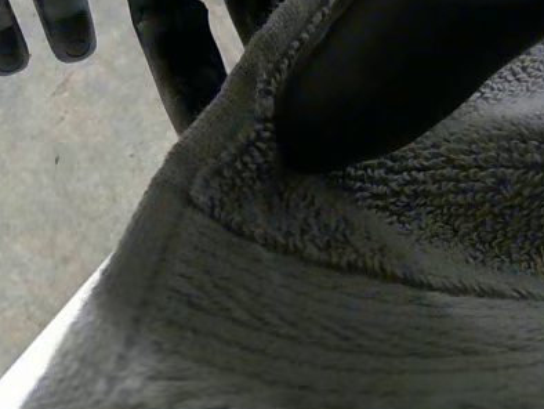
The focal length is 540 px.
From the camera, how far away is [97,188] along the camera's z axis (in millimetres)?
521

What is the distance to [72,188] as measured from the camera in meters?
0.510

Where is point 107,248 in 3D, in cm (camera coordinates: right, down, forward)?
(-16.4, 4.3, 52.8)

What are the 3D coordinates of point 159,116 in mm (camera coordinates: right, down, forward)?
(-115, -89, 547)

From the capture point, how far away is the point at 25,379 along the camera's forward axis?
0.439 meters

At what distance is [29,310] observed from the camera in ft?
1.637

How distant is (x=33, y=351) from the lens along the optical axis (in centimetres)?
47.9

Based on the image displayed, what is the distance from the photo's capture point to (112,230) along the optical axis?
0.530 m

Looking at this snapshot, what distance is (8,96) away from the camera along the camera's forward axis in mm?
479

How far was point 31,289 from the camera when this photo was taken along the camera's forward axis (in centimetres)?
49.8

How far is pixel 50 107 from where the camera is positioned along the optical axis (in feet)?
1.628

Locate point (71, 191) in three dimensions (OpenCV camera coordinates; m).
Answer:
(-0.194, -0.013, 0.510)
